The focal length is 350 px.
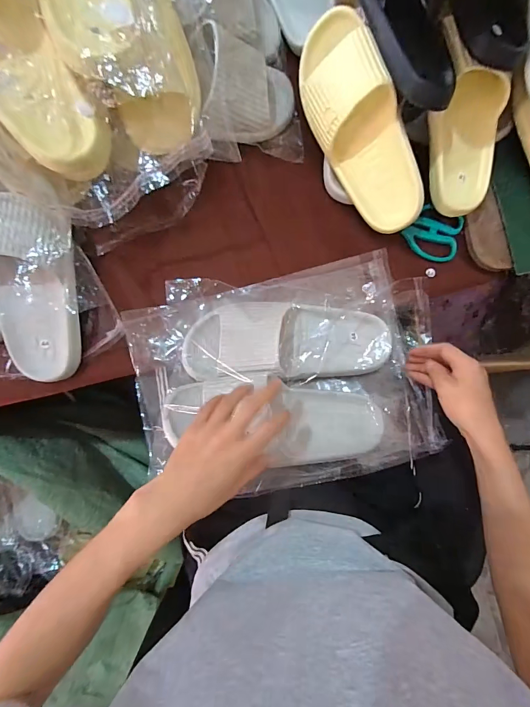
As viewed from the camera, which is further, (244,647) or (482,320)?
(482,320)

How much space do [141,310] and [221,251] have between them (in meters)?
0.155

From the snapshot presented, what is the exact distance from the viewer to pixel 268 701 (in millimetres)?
197

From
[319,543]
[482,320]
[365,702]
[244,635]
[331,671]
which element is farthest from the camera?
[482,320]

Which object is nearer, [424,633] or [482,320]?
[424,633]

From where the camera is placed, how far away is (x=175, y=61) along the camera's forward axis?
0.455 meters

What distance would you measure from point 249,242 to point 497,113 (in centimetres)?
37.2

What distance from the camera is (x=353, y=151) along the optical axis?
0.492 metres

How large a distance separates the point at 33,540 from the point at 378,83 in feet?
3.130

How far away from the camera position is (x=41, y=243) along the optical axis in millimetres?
446

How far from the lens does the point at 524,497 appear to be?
0.341 m

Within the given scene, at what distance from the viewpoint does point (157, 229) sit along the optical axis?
515 mm

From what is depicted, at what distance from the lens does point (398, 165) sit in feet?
1.569

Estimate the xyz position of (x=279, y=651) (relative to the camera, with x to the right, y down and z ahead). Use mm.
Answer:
(10, 209, 231)

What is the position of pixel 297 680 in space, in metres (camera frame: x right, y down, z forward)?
(0.021, 0.211, 0.210)

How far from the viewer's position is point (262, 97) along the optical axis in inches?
20.73

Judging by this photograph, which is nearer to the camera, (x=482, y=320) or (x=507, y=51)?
(x=507, y=51)

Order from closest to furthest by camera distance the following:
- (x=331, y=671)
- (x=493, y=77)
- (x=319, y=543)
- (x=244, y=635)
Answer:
(x=331, y=671) → (x=244, y=635) → (x=319, y=543) → (x=493, y=77)

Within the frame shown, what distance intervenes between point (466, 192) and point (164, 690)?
0.645 m

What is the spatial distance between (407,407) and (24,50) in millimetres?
570

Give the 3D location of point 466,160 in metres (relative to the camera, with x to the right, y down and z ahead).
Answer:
(0.283, -0.268, 0.508)

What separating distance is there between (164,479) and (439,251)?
0.501 meters

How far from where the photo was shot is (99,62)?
0.363 meters
